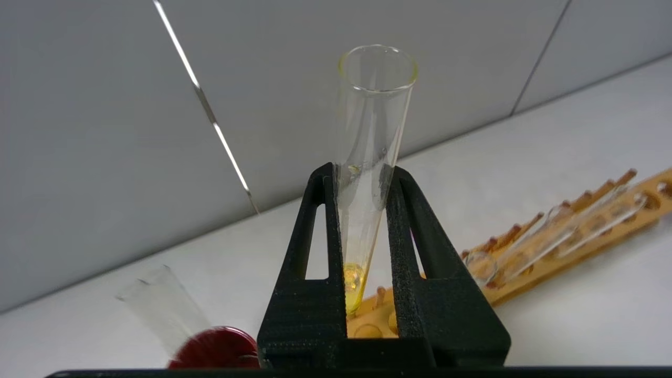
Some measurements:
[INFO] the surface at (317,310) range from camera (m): 0.08
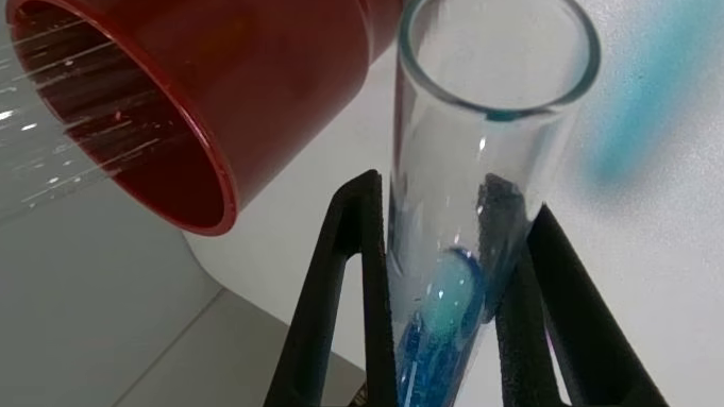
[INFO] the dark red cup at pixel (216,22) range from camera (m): 0.17
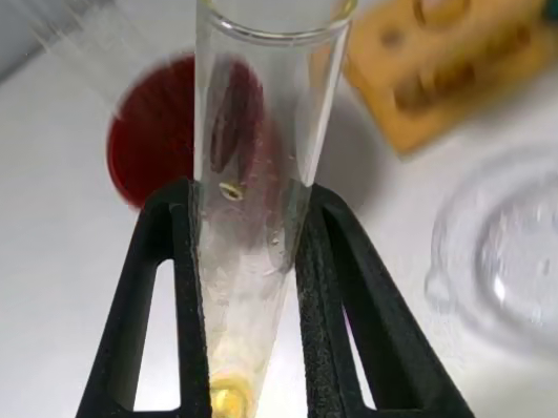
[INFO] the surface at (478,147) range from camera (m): 0.36
